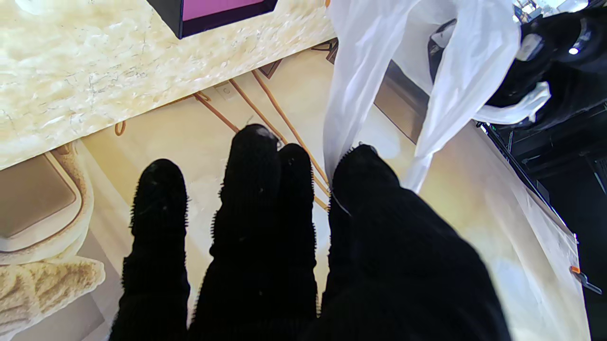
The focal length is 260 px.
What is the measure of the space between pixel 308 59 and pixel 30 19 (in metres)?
0.587

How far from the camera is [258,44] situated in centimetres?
50.6

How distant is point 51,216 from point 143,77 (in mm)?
216

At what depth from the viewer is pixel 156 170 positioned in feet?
0.317

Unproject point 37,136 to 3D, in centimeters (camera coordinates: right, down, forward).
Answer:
(-32.3, -4.1, 32.4)

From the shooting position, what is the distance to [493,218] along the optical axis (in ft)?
2.388

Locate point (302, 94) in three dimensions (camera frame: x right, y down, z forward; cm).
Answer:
(2.6, -18.6, 64.6)

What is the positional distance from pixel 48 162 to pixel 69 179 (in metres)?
0.040

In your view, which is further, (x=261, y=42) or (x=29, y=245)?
(x=261, y=42)

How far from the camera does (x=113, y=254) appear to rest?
1.074 ft

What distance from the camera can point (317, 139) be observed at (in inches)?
23.74

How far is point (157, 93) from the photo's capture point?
1.385 ft

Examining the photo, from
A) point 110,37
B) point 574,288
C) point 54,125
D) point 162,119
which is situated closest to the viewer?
point 110,37

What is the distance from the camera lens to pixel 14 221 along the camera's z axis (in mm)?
304

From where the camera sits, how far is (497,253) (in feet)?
2.215

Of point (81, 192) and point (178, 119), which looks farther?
point (178, 119)

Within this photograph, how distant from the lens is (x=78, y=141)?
1.254ft

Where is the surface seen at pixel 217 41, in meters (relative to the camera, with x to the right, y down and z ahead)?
(-0.118, -0.204, 0.412)

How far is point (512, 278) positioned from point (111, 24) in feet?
3.151

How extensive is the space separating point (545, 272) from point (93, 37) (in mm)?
1140

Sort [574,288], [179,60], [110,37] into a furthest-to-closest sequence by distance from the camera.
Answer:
[574,288], [179,60], [110,37]

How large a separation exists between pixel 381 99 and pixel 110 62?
25.18 inches
